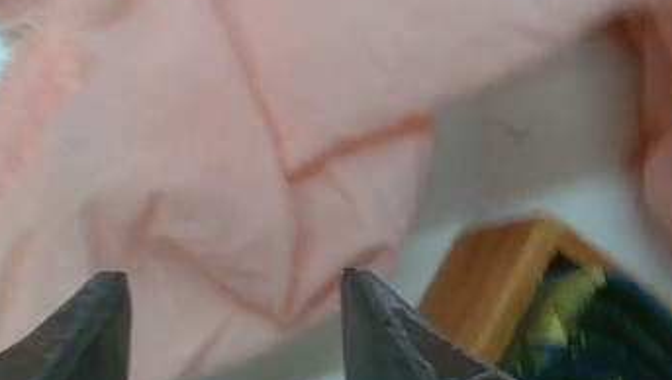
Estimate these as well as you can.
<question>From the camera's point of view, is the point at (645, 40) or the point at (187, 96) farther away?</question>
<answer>the point at (645, 40)</answer>
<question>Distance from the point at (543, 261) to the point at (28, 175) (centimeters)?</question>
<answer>13.1 centimetres</answer>
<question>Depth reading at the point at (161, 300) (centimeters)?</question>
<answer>18.8 centimetres</answer>
